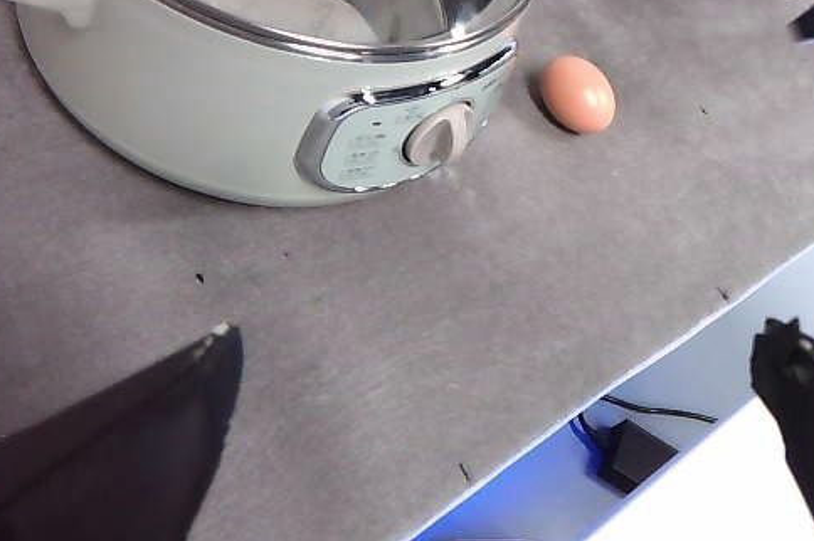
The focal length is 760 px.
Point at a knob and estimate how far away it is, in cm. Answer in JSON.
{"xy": [443, 135], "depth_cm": 36.3}
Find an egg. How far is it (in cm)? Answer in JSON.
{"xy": [577, 91], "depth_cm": 52.0}
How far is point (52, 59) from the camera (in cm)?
34.2
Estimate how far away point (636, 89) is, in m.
0.586
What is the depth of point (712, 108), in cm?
61.3
